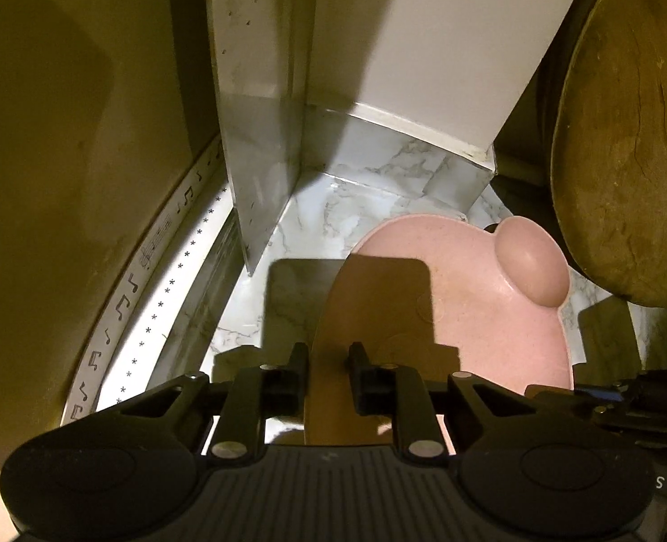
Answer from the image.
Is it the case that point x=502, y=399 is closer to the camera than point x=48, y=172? nope
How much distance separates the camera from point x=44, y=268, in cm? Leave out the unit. 6.0
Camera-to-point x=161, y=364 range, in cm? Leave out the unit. 11.1
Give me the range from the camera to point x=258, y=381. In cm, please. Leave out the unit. 9.2
